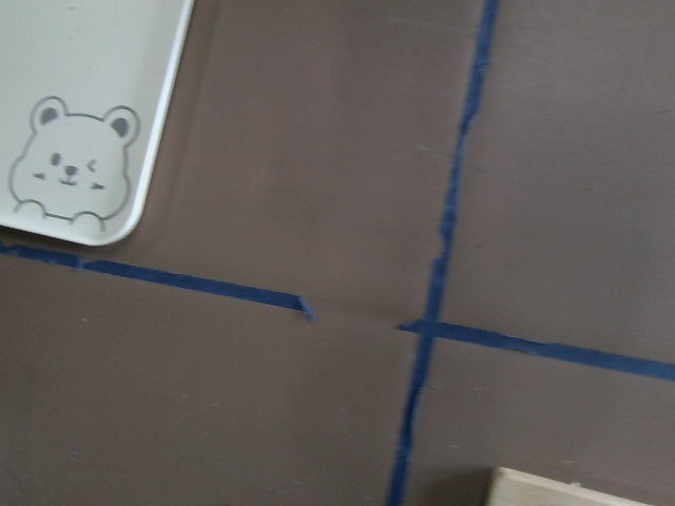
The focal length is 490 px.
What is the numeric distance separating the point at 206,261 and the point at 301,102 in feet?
0.449

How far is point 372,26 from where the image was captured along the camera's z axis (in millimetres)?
351

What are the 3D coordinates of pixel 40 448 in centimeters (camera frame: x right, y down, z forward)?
(-23.0, 15.3, 37.4)

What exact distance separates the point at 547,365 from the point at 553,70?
0.192 meters

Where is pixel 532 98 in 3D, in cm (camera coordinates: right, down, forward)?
(12.8, -10.1, 32.1)

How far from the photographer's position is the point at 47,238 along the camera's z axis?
0.393 meters

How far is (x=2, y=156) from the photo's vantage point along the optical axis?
1.328 ft

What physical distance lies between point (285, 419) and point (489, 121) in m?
0.247

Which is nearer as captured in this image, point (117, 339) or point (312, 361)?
point (312, 361)

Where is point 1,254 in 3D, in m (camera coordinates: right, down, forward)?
(-0.279, 0.003, 0.403)

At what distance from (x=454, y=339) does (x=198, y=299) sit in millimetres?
185

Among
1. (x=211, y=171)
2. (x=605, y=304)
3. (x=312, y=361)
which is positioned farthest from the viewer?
(x=211, y=171)

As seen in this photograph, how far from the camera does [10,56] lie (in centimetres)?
41.2

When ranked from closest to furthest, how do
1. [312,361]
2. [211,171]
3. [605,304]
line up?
[605,304], [312,361], [211,171]

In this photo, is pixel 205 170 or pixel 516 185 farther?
pixel 205 170

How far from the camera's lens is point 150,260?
37.1 centimetres

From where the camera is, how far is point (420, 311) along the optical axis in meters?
0.325

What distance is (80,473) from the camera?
14.41 inches

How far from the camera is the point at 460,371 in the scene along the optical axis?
31.6 centimetres

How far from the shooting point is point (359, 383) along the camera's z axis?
330 millimetres

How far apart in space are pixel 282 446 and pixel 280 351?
0.065 meters

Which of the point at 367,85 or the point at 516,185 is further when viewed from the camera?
the point at 367,85

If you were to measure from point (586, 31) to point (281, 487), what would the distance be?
1.210ft
